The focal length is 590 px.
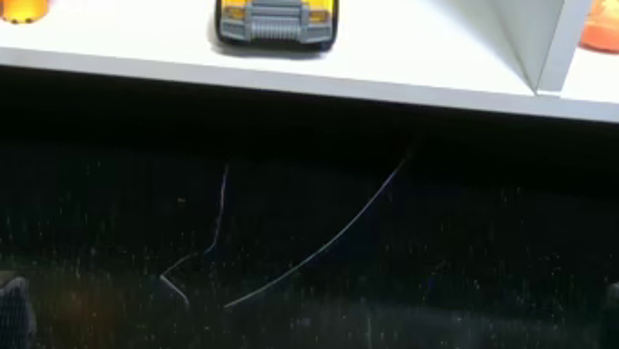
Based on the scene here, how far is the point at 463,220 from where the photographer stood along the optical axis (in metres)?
0.356

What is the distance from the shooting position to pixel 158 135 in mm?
403

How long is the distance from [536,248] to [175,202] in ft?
0.688

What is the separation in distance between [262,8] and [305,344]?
6.34 inches

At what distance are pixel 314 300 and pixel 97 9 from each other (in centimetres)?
21.0

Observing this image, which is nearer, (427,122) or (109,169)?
(109,169)

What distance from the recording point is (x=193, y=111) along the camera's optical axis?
428 mm

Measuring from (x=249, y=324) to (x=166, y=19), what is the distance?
0.178 meters

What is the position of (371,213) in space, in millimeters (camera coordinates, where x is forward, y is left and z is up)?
(356, -36, -23)

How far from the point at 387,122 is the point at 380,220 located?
0.105 m

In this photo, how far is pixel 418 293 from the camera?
30.9 cm

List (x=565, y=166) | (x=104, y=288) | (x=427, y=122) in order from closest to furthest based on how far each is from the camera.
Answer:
(x=104, y=288) → (x=565, y=166) → (x=427, y=122)

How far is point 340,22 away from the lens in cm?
34.7

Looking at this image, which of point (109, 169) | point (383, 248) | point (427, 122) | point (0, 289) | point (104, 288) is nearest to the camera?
point (0, 289)

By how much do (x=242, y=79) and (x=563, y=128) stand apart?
0.262 m

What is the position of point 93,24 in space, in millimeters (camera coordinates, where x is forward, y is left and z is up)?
(323, 123, 85)

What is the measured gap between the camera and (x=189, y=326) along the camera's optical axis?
28.3 centimetres

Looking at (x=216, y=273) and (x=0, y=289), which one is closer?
(x=0, y=289)

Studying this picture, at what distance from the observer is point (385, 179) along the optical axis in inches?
15.06

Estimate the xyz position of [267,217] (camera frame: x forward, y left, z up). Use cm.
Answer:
(34.6, 2.5, -2.5)

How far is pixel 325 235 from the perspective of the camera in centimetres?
33.9

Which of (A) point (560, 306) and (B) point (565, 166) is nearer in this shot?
(A) point (560, 306)

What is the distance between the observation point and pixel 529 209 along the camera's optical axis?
0.367m
